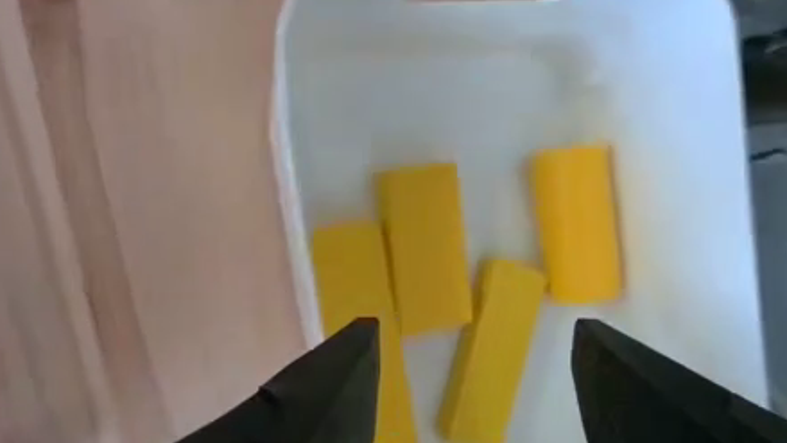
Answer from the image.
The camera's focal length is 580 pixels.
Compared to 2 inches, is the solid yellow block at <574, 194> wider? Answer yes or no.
no

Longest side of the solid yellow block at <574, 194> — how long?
about 2.5 inches

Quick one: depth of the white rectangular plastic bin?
about 9.0 inches

